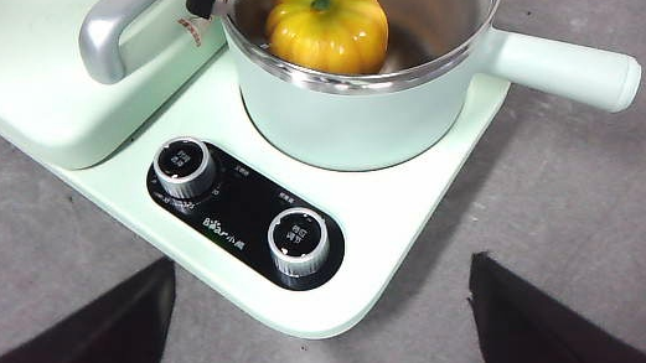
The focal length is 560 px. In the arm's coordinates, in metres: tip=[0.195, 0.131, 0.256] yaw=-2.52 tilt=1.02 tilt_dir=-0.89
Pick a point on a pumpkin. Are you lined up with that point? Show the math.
Pumpkin: at (327, 25)
Going straight down, the gripper lands: below the image
Offset right in the image ≈ -0.007 m
Offset up in the image ≈ 0.214 m
Image right, in the arm's axes = (cos(yaw), sin(yaw)) = (cos(-2.52), sin(-2.52)) = (-0.813, -0.582)
Image up, in the arm's axes = (-sin(yaw), cos(yaw)) = (0.582, -0.813)
Move = offset right × image right + offset up × image up = -0.007 × (-0.813, -0.582) + 0.214 × (0.582, -0.813) = (0.130, -0.170) m
Goal = tip + move = (0.195, 0.131) + (0.130, -0.170) = (0.325, -0.039) m
Distance to move = √(0.130² + (-0.170)²) = 0.214 m
Lined up (within 0.02 m)? 0.214 ≥ 0.02, so no
